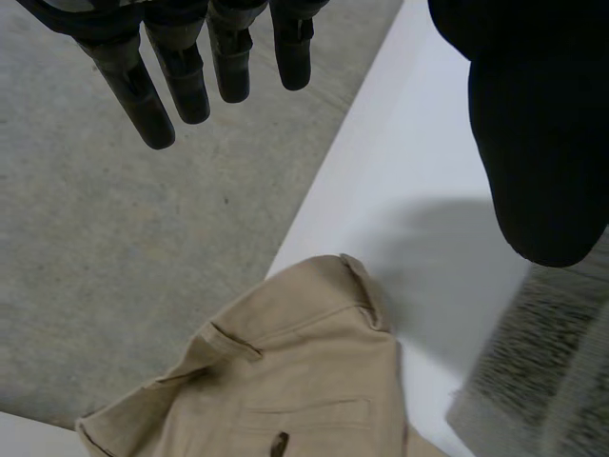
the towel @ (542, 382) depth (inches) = 5.1
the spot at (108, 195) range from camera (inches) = 19.0
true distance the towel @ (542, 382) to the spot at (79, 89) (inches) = 21.4
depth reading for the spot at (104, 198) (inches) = 18.9
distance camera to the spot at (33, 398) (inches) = 18.8
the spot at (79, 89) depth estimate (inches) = 18.2
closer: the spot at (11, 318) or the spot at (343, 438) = spot at (343, 438)
